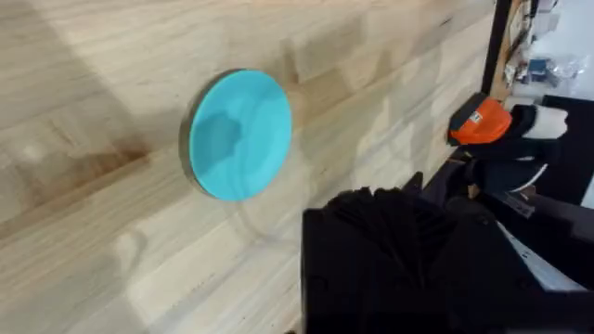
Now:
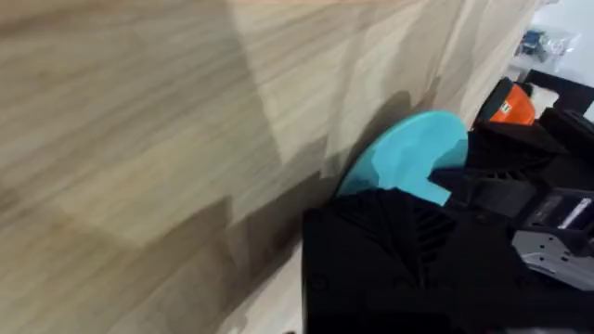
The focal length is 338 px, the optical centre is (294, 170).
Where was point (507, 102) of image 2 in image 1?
[477, 112]
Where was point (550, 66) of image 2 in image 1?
[565, 89]
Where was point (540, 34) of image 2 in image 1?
[546, 61]
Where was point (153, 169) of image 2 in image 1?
out of view
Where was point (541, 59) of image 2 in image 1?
[554, 85]
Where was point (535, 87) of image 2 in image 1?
[540, 107]
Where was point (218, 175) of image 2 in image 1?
[36, 71]
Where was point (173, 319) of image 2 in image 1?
[23, 168]
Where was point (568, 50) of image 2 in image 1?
[580, 72]
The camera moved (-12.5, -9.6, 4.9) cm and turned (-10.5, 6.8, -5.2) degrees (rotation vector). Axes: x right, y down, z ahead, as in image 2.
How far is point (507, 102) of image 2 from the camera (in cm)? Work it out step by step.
In image 1: (477, 112)
Lens distortion: small
Without the rotation = (477, 112) rotated by (10.5, -6.8, 5.2) degrees = (442, 66)
Disparity in x = 442 - 507 = -65 px
Pixels from centre = 442 - 294 = 148 px
Depth = (focal length · move right - pixels from centre · move ahead) / disparity = (338 · (-12.5) - 148 · 4.9) / (-65) = (-4225 - 725.2) / (-65) = -4950.2 / (-65) = 76.2 cm
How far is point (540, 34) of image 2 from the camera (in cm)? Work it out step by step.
In image 1: (546, 61)
Lens distortion: small
Without the rotation = (546, 61) rotated by (10.5, -6.8, 5.2) degrees = (514, 22)
Disparity in x = 514 - 540 = -26 px
Pixels from centre = 514 - 294 = 220 px
Depth = (focal length · move right - pixels from centre · move ahead) / disparity = (338 · (-12.5) - 220 · 4.9) / (-26) = (-4225 - 1078) / (-26) = -5303 / (-26) = 204.0 cm
